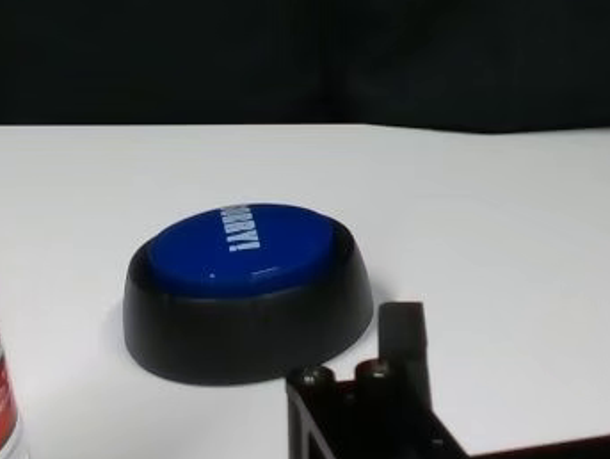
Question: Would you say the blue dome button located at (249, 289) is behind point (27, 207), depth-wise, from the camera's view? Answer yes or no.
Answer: No.

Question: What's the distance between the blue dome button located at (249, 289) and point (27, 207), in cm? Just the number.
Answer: 21.6

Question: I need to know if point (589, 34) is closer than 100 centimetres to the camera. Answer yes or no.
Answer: Yes.

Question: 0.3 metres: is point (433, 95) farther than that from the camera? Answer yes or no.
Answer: Yes.

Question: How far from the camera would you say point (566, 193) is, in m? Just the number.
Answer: 0.478

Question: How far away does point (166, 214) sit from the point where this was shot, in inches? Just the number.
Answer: 19.7

